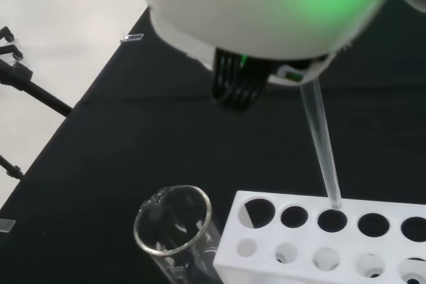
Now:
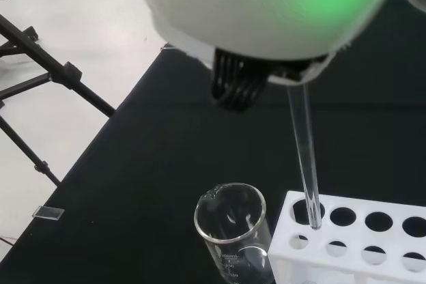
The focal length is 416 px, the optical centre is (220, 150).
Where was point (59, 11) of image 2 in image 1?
[33, 8]
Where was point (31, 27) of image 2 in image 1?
[6, 27]
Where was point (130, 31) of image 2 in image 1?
[106, 24]
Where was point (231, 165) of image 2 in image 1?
[190, 162]
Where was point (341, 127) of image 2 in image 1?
[304, 114]
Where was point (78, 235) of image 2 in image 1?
[28, 249]
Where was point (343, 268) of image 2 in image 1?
[292, 276]
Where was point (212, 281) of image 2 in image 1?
out of view
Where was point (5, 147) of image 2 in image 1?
out of view
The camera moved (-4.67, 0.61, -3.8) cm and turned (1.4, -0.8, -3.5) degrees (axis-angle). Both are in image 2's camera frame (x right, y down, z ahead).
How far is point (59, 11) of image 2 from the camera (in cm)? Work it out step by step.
Same point in image 1: (33, 8)
Lens distortion: small
With the camera's turn undone = (33, 8) rotated by (-1.4, 0.8, 3.5) degrees = (50, 9)
Parallax in x = 50 - 59 = -9 px, too small to triangulate
Estimated depth ≈ 307.8 cm
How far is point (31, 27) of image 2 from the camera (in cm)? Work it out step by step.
Same point in image 1: (6, 27)
Lens distortion: small
With the camera's turn undone = (6, 27) rotated by (-1.4, 0.8, 3.5) degrees = (22, 26)
Parallax in x = 22 - 31 = -9 px, too small to triangulate
Estimated depth ≈ 291.6 cm
